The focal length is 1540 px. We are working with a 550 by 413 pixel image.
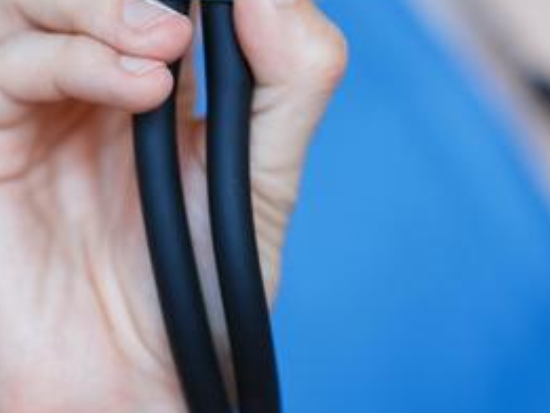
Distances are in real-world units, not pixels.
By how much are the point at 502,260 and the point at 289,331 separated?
0.17 metres

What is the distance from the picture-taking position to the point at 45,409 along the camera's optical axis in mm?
440

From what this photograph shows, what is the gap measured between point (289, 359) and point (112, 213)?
148mm

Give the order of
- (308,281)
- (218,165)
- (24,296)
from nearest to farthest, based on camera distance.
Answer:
(218,165), (24,296), (308,281)

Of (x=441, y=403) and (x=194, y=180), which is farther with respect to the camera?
(x=441, y=403)

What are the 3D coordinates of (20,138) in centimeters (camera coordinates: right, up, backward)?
(-7, 2, -43)

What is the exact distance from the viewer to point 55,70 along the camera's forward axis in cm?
38

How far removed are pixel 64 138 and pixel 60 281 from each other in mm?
42

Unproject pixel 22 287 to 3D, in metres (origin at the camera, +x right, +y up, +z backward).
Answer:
(-0.07, -0.02, -0.44)

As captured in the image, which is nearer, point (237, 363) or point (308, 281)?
point (237, 363)

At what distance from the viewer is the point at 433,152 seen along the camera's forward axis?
2.31ft

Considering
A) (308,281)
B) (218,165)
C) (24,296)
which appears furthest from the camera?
(308,281)

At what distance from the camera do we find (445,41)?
2.45 ft

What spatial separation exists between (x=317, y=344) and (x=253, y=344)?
0.96 ft

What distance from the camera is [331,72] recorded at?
37 centimetres

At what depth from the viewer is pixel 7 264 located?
0.44m

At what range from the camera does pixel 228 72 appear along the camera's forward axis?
35 cm

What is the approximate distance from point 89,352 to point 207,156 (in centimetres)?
11

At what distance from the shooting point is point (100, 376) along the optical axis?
1.44 feet

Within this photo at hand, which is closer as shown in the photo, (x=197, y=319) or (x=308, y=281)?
(x=197, y=319)

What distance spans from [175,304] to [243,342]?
18mm

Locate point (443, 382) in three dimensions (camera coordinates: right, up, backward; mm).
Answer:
(71, -74, -667)

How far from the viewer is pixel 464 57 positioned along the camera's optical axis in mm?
744
